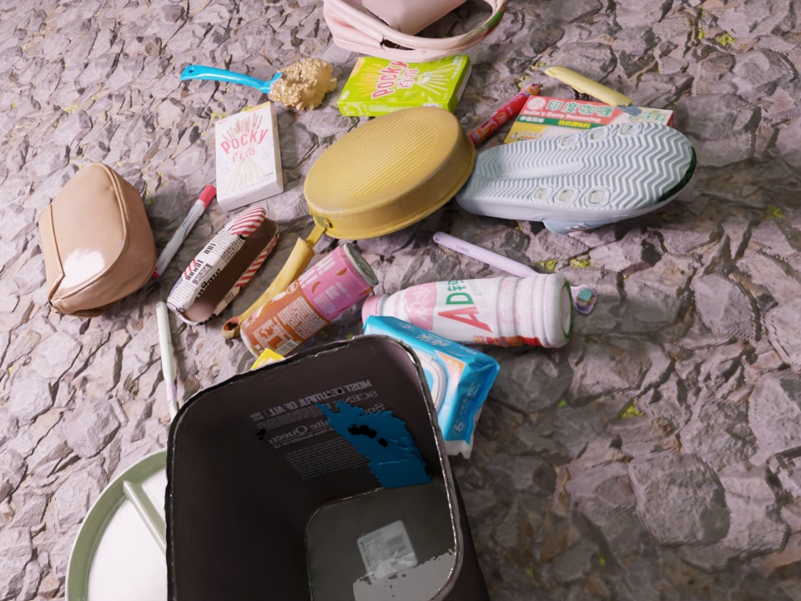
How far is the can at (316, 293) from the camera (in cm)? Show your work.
Edges: (247, 349), (367, 262)
Actual size across the line of sight ≈ 15.4 cm
Apparent size = √((367 − 247)² + (349 − 262)²) = 148 px
Focal length ≈ 770 px
Depth = focal length × actual size ÷ apparent size = 770 × 15.4 ÷ 148 = 80.1 cm
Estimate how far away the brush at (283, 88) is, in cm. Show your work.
Edges: (181, 79), (333, 69)
Actual size across the line of sight ≈ 21.5 cm
Apparent size = √((333 − 181)² + (79 − 69)²) = 152 px
Depth = focal length × actual size ÷ apparent size = 770 × 21.5 ÷ 152 = 108.9 cm
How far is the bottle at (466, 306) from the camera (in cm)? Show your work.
Edges: (361, 310), (572, 310)
Actual size across the line of sight ≈ 20.3 cm
Apparent size = 572 − 361 = 211 px
Depth = focal length × actual size ÷ apparent size = 770 × 20.3 ÷ 211 = 74.1 cm
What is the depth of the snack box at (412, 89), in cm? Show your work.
Edges: (343, 87), (466, 84)
Actual size across the line of sight ≈ 15.6 cm
Apparent size = √((466 − 343)² + (87 − 84)²) = 123 px
Depth = focal length × actual size ÷ apparent size = 770 × 15.6 ÷ 123 = 97.7 cm
